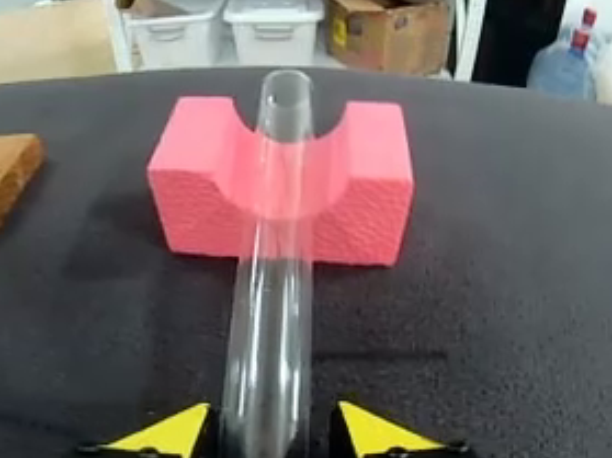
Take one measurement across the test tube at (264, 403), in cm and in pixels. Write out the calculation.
Physical size ≈ 2.1 cm
Edges: (221, 401), (309, 407)
Apparent size = √((309 - 221)² + (407 - 401)²) = 88 px
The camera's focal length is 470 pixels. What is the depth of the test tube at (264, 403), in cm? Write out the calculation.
Depth = focal length · physical size / apparent size = 470 · 2.1 / 88 = 11.2 cm
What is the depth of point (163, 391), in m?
0.125
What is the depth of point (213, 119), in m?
0.151
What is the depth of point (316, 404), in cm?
12.2
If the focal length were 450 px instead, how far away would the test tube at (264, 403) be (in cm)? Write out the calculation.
Depth = focal length · physical size / apparent size = 450 · 2.1 / 88 = 10.7 cm
